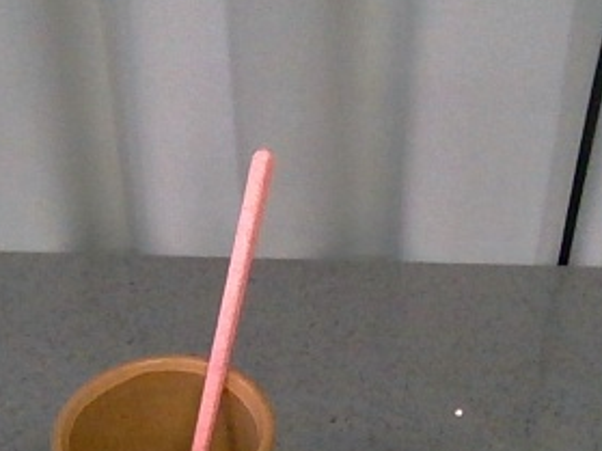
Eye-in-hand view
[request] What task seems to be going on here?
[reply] It looks like a stick is being put into or taken out of a cup, though a single photo doesn't show which.
[request] the chopstick near <223, 326> or the spot at pixel <33, 372> nearer to camera
[reply] the chopstick near <223, 326>
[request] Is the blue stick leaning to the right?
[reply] It does lean to the right, but the stick is pink, not blue.
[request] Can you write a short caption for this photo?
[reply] A slim stick and a round, open-topped container at a grey surface, with a pale curtain behind.
